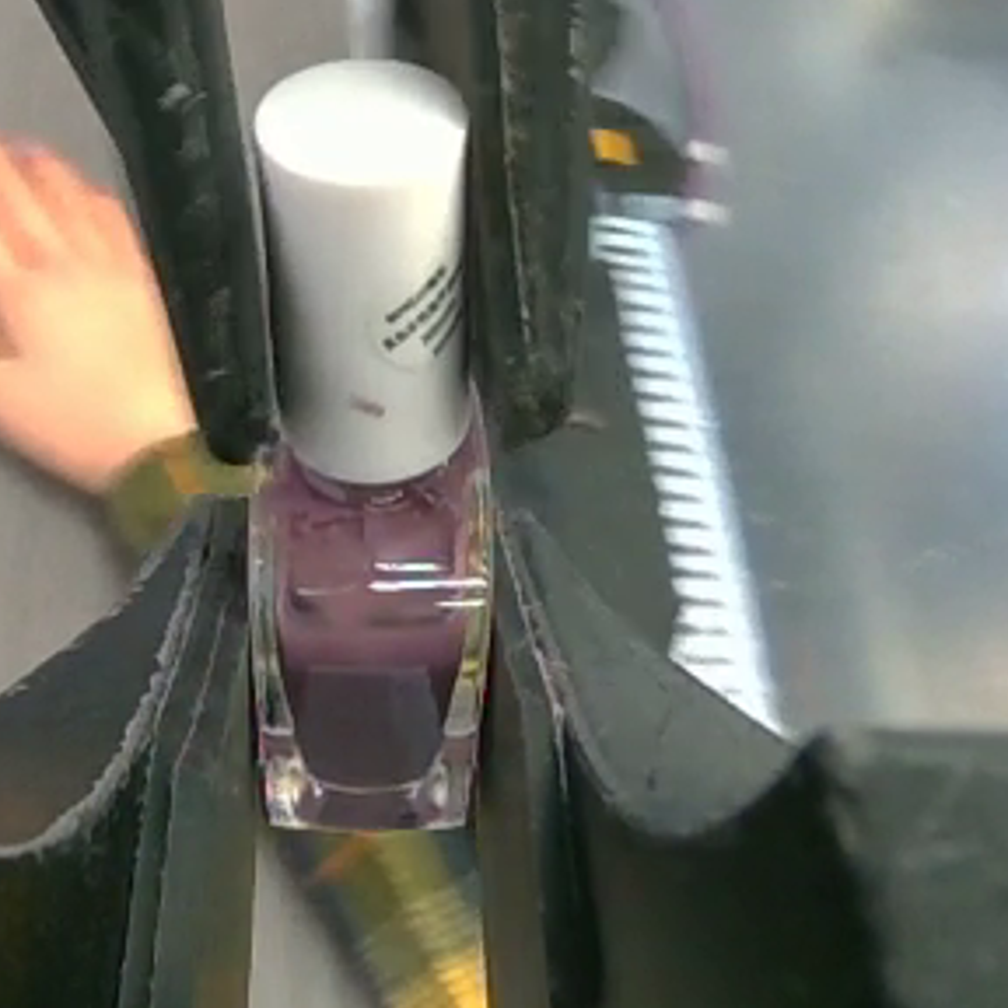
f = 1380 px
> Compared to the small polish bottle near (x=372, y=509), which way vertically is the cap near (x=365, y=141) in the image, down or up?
up
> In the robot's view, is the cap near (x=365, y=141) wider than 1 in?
nope
